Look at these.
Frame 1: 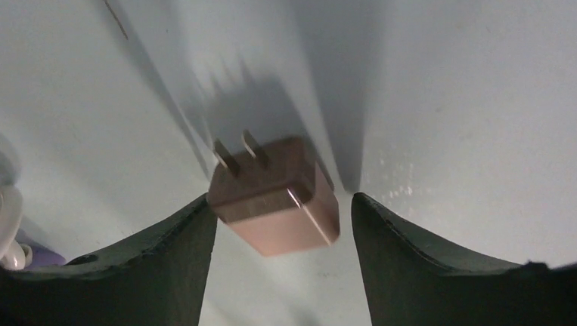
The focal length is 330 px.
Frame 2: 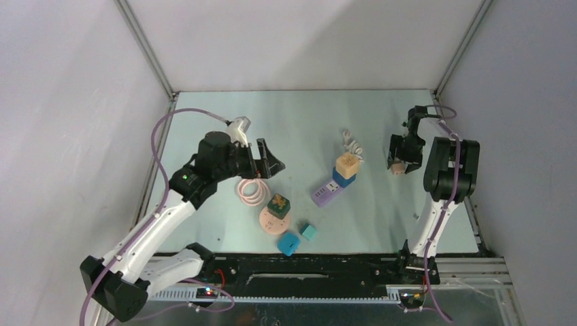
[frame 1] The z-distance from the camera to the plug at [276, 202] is 11.8 centimeters.
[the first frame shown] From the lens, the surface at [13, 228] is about 14.5 centimeters away.
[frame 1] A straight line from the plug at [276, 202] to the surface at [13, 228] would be 12.4 centimeters long.
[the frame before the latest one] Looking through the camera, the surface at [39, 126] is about 13.5 centimeters away.
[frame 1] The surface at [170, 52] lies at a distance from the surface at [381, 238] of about 9.2 centimeters.
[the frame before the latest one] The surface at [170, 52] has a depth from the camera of 10.9 centimeters.
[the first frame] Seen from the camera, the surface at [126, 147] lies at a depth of 14.1 centimeters.
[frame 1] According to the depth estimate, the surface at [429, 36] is 10.1 centimeters from the camera.
